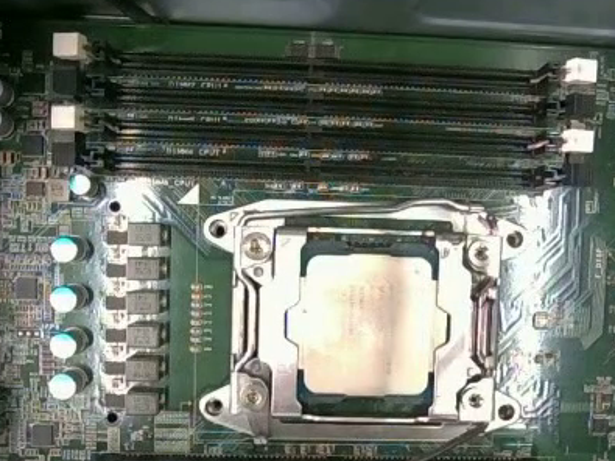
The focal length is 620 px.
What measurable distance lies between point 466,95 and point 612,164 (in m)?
0.05

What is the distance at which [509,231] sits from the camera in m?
0.20

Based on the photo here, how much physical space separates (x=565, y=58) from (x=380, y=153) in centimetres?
6.8

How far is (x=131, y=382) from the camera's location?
0.19 meters

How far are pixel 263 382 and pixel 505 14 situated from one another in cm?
13.3

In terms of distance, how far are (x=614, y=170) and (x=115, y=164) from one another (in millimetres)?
160

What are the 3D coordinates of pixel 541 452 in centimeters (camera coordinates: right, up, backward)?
(7.8, -7.4, -19.6)

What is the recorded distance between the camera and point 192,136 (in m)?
0.20

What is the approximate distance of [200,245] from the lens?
7.75 inches

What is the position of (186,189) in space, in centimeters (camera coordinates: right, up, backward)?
(-3.8, 1.3, -19.7)

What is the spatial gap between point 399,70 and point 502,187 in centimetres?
5.0

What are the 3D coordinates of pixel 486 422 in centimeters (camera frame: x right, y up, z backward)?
(5.8, -6.2, -19.3)

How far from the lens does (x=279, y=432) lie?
19.5cm

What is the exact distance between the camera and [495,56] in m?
0.20

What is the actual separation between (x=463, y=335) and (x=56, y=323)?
0.421ft

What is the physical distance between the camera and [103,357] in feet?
0.64

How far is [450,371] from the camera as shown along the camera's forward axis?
19.0cm

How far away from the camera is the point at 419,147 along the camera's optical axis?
7.75 inches
